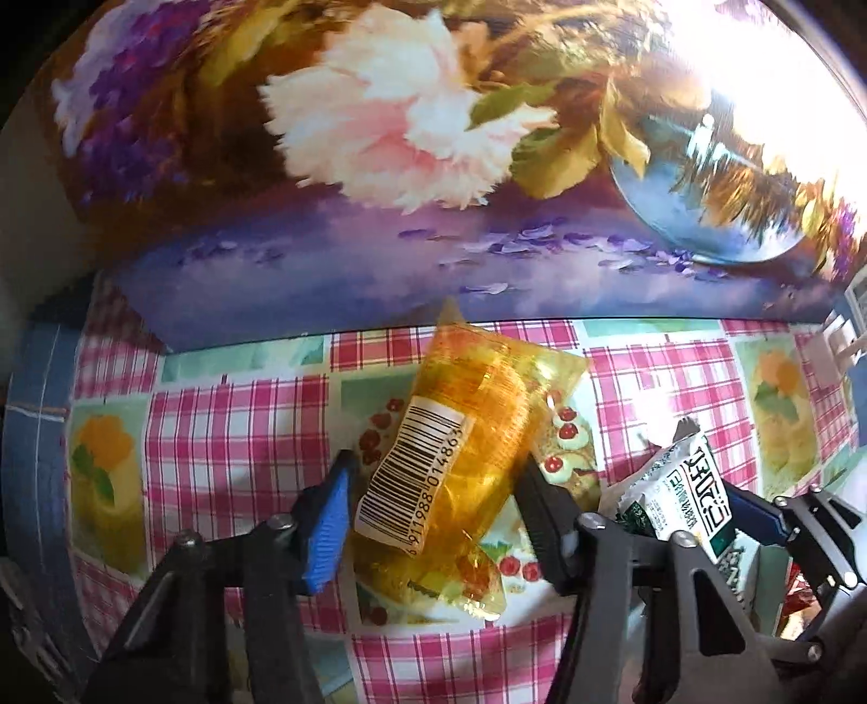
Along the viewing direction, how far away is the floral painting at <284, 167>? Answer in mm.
86 millimetres
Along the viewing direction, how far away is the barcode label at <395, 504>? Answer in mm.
95 millimetres
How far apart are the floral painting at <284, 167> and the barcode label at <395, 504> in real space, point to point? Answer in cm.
11.4 centimetres
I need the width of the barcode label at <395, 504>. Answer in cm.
2.0 centimetres
